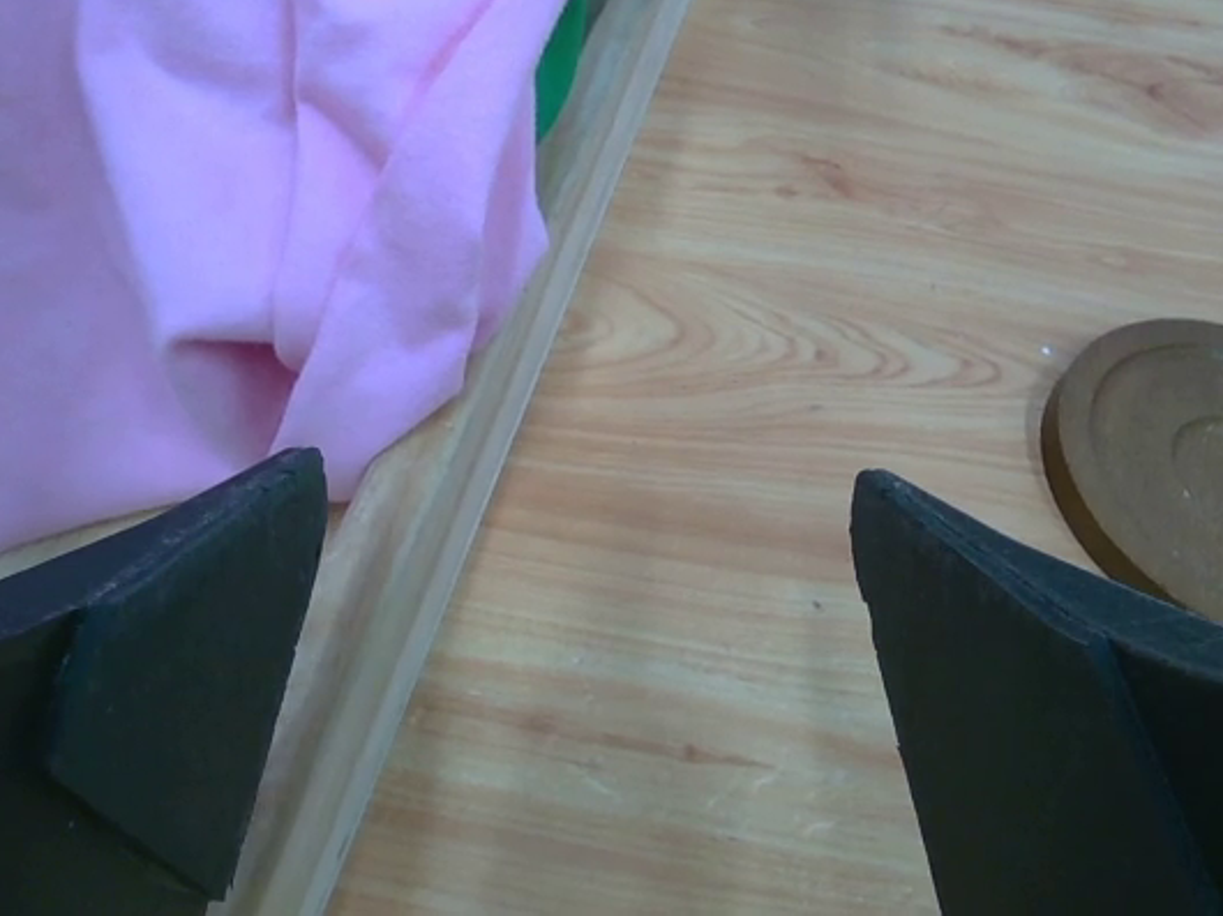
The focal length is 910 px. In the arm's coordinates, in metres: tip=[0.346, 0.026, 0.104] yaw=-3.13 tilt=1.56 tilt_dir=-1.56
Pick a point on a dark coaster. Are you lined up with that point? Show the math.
Dark coaster: pixel (1201, 478)
Where the gripper would land if lowered straight down: (572, 680)
Offset right in the image ≈ 0.176 m
Offset up in the image ≈ 0.060 m
Image right, in the arm's axes = (cos(yaw), sin(yaw)) = (cos(-3.13), sin(-3.13)) = (-1.000, -0.012)
Image up, in the arm's axes = (-sin(yaw), cos(yaw)) = (0.012, -1.000)
Move = offset right × image right + offset up × image up = 0.176 × (-1.000, -0.012) + 0.060 × (0.012, -1.000) = (-0.175, -0.062) m
Target = tip + move = (0.346, 0.026) + (-0.175, -0.062) = (0.171, -0.036) m
Length of the move = √((-0.175)² + (-0.062)²) = 0.186 m
Lined up (within 0.02 m)? 0.186 ≥ 0.02, so no
